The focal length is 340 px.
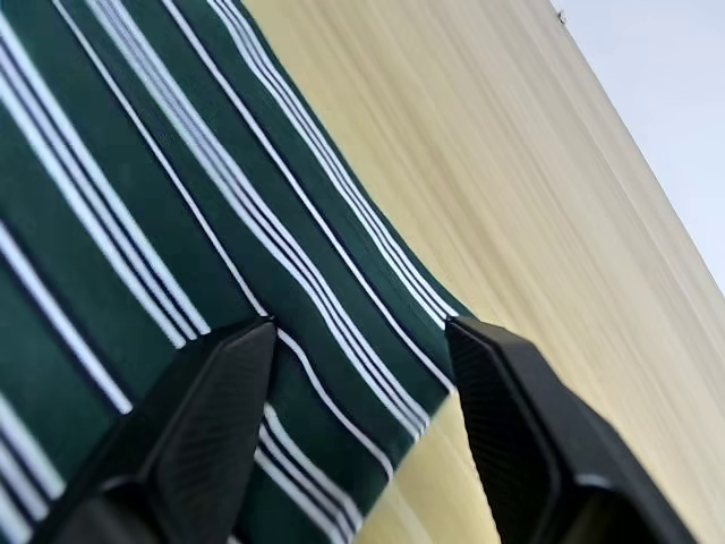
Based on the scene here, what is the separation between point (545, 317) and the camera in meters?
0.173

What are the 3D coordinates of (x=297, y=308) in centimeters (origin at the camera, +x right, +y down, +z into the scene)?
(-1.9, 0.4, 10.1)

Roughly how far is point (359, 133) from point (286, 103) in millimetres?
31

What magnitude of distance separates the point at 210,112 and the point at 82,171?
0.138 feet

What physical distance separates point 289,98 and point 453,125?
0.101 m

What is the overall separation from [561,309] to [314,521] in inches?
6.38

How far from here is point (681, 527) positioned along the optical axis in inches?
1.78

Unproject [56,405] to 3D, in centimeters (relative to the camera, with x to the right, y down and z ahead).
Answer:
(-5.9, 2.1, 6.5)

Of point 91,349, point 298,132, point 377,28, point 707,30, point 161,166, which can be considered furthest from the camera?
point 707,30

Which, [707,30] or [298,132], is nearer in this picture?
[298,132]

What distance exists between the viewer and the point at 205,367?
66 millimetres

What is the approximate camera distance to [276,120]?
4.71 inches

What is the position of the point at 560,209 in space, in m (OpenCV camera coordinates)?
(0.133, -0.058, 0.232)

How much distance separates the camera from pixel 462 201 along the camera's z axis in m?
0.168

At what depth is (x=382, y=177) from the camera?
13.9 centimetres

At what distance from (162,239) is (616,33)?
607mm

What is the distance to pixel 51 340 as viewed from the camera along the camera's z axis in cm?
6.8

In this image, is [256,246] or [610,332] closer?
[256,246]

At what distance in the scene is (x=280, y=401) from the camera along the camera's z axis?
0.297ft

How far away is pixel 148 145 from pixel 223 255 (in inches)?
1.41

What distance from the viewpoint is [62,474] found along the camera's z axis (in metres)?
0.062

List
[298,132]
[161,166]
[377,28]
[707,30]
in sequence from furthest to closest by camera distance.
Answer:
[707,30] → [377,28] → [298,132] → [161,166]

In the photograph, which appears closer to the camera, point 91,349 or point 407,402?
point 91,349
